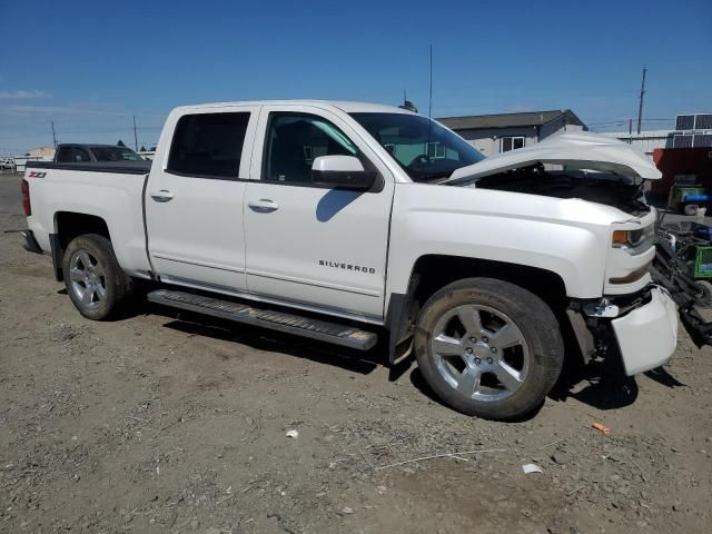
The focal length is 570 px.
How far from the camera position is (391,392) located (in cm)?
411

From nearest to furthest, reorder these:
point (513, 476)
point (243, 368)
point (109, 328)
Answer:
1. point (513, 476)
2. point (243, 368)
3. point (109, 328)

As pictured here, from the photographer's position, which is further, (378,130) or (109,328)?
(109,328)

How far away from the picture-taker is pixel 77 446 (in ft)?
11.2

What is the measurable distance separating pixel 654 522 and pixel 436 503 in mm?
1014

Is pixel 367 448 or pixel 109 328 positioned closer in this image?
pixel 367 448

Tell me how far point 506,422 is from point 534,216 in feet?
4.35

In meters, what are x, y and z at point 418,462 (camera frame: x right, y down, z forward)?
(0.35, 1.09, 3.18)

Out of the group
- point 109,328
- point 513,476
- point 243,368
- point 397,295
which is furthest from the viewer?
point 109,328

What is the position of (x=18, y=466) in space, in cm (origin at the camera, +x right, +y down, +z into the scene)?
(-188, 111, 319)

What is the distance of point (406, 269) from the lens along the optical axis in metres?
3.72

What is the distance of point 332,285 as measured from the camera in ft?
13.3

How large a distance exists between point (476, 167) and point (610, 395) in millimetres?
1882

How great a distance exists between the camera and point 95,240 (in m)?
5.53

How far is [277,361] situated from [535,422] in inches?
81.4

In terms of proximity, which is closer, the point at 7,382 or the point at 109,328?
the point at 7,382

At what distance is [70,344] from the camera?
5.15 meters

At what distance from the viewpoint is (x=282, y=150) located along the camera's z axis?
4340 millimetres

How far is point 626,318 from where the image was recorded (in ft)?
10.8

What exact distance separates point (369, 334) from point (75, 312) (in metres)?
3.80

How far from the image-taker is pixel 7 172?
50719 mm

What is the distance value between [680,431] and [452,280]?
1.68 m

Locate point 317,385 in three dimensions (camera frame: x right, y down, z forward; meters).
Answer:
(-0.28, 0.87, 4.20)
